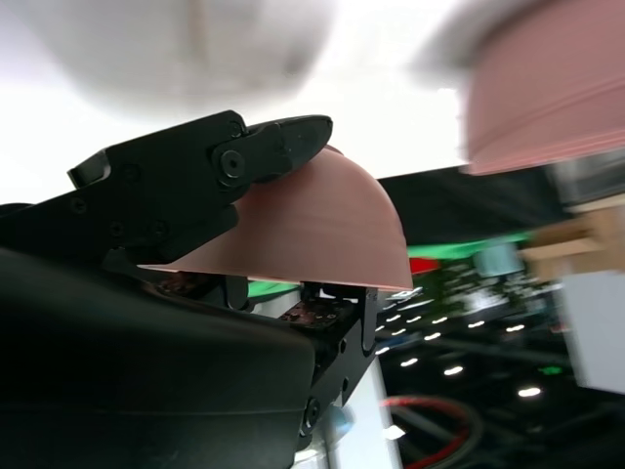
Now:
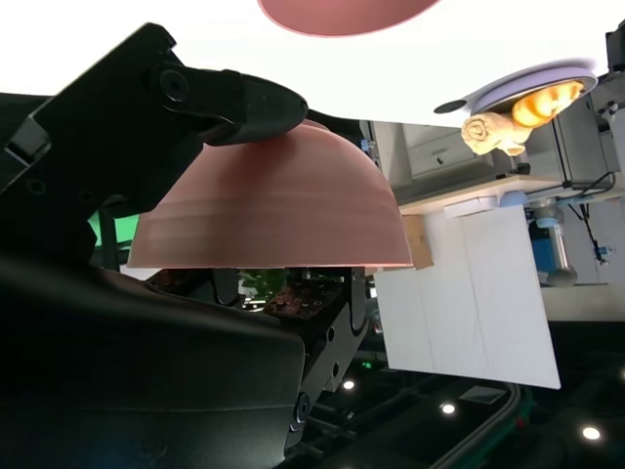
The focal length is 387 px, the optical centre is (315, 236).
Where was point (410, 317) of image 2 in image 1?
[611, 325]
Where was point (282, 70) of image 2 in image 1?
[460, 140]
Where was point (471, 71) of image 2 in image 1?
out of view
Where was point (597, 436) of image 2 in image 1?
out of view
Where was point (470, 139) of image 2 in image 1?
out of view
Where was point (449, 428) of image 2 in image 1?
out of view
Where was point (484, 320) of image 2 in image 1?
out of view
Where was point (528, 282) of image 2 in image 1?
out of view
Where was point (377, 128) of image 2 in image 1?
hidden
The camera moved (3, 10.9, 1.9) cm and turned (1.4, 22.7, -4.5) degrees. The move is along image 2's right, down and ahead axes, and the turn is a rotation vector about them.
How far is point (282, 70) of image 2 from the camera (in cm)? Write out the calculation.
Same point in image 1: (460, 140)
Lens distortion: small
Corrected for the turn = (460, 140) rotated by (-1.4, -22.7, 4.5) degrees = (306, 161)
Parallax in y = 161 - 70 = 91 px
Pixels from centre = 161 - 236 = -75 px
Depth = (focal length × move down - pixels from centre × move ahead) / parallax = (387 × 10.9 - (-75) × 1.9) / 91 = (4218.3 - (-142.5)) / 91 = 4360.8 / 91 = 47.9 cm
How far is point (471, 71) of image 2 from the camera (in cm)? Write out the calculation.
Same point in image 1: out of view, so can't triangulate
Estimated depth ≈ 54.2 cm
